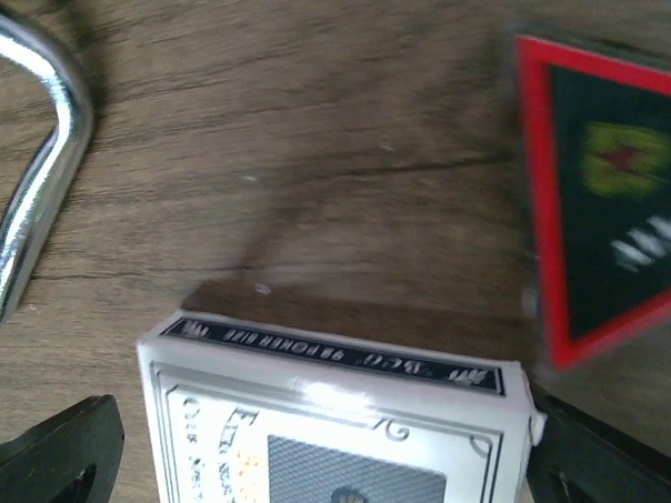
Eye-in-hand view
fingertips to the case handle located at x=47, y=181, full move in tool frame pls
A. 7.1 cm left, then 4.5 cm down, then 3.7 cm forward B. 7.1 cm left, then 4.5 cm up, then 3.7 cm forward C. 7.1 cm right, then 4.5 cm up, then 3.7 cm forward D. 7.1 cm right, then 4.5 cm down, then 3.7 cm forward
B
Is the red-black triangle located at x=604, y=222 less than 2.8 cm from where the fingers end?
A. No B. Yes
A
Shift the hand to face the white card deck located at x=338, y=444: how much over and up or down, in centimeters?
0.4 cm right, then 0.2 cm down
